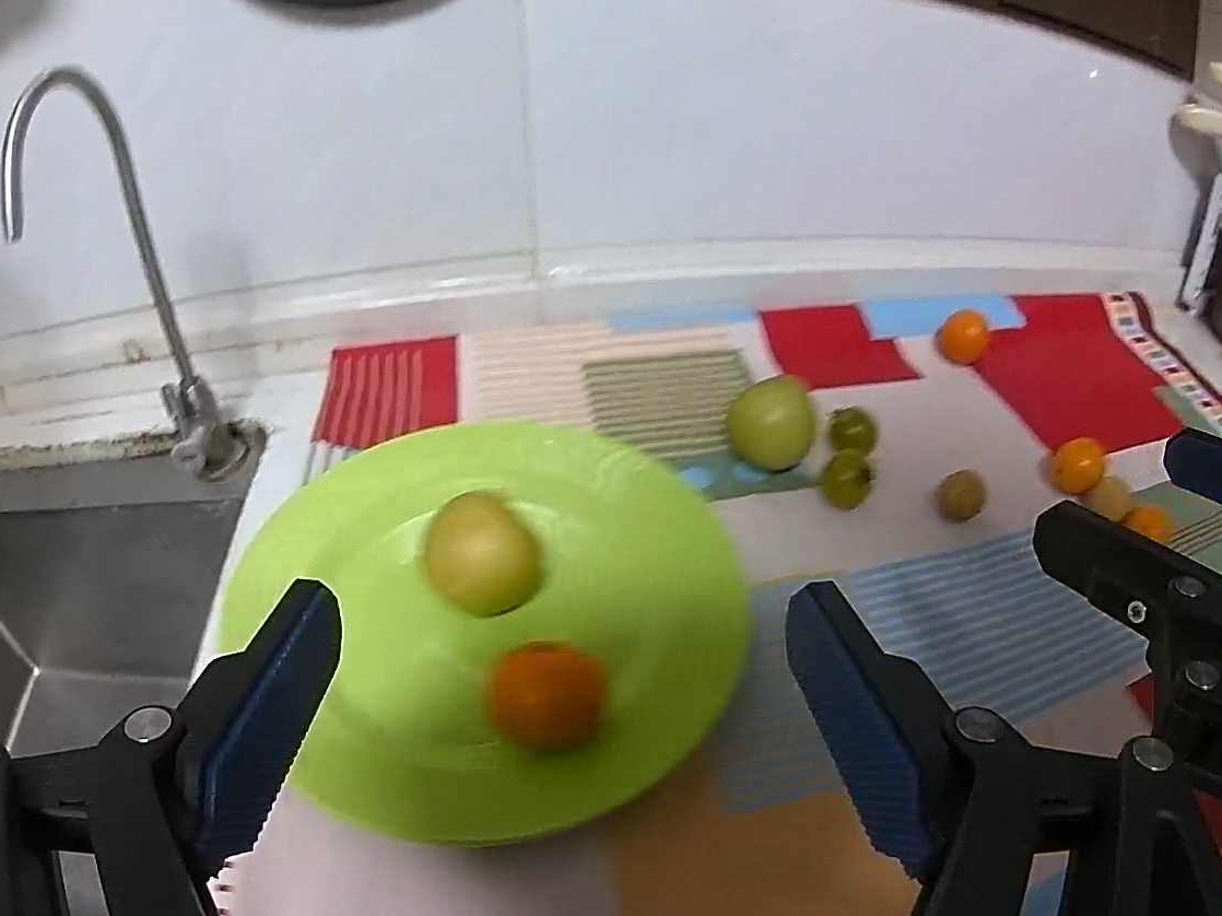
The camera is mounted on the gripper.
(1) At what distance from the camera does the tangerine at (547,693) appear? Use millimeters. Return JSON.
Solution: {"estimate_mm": 207}
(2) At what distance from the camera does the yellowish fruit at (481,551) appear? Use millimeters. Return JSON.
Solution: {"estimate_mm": 250}
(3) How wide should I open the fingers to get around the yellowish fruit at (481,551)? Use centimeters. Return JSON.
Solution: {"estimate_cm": 4.7}
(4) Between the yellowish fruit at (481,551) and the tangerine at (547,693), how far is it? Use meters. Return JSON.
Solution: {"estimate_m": 0.064}
